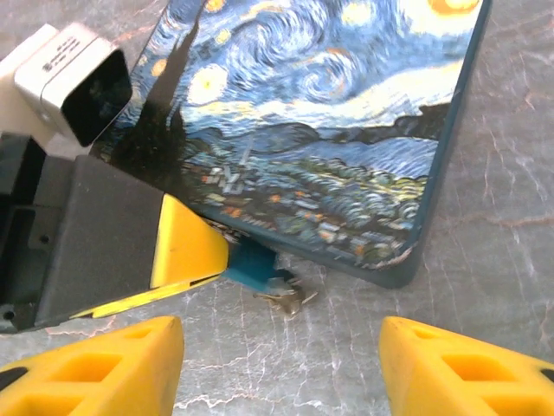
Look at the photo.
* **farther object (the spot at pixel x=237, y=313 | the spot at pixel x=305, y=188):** the spot at pixel x=237, y=313
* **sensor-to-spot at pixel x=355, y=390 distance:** 0.17 meters
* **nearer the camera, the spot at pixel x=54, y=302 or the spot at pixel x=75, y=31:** the spot at pixel x=54, y=302
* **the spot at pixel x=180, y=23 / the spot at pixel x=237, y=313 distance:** 0.17 meters
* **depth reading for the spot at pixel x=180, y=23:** 0.19 meters
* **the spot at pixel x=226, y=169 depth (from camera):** 0.15 meters
